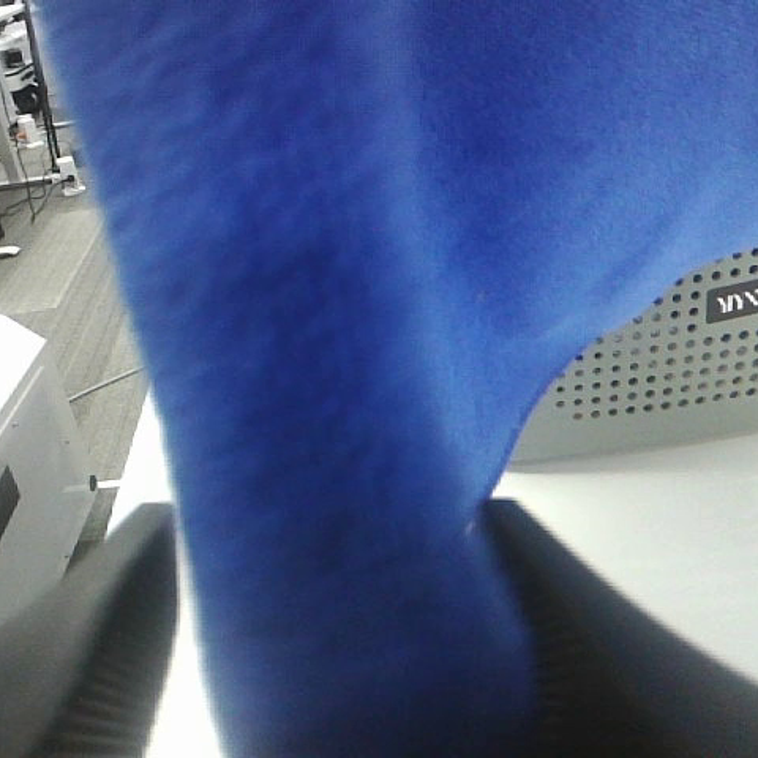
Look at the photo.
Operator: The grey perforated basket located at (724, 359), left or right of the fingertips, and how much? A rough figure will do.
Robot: 9 in to the right.
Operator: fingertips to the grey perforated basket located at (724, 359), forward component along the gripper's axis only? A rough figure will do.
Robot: 12 in forward.
